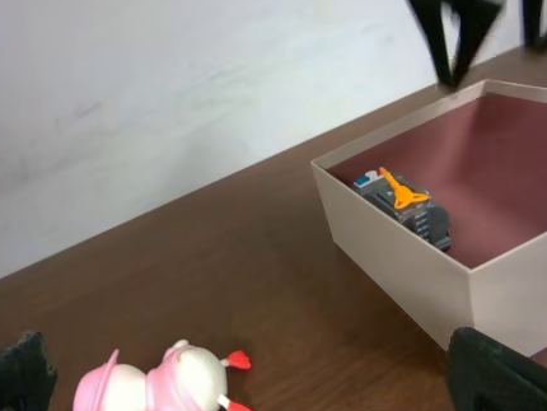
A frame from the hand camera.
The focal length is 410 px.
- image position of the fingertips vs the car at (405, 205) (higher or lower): Lower
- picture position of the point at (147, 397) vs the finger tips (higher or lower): Lower
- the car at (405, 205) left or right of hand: Right
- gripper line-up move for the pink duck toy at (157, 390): Left: 6.5 cm / down: 16.3 cm
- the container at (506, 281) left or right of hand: Right
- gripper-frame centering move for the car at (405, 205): Right: 11.3 cm / down: 6.3 cm
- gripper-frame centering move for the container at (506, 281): Right: 14.0 cm / down: 6.4 cm
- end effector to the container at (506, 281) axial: 11.4 cm
